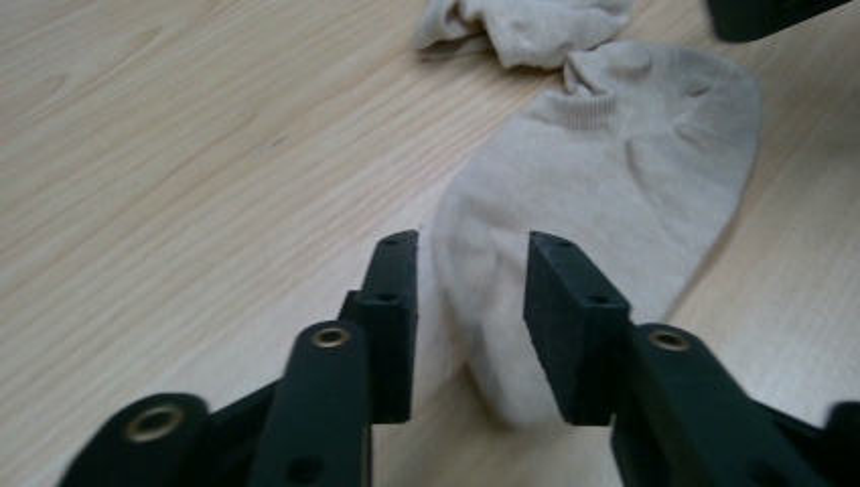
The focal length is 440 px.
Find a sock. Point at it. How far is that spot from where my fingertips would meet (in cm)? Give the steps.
Where the fingertips would meet: at (470, 269), depth ~ 11.2 cm
Sock: at (611, 169), depth ~ 16.0 cm
Forward = object depth - fingertip depth = 16.0 - 11.2 = 4.8 cm
Right of the fingertips ~ 5.6 cm
Down from the fingertips ~ -3.4 cm
Total distance = sqrt(forward**2 + right**2 + down**2) = sqrt(4.8**2 + 5.6**2 + (-3.4)**2) = 8.1 cm
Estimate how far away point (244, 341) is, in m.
0.14
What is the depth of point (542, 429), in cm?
11.8
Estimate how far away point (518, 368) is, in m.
0.11
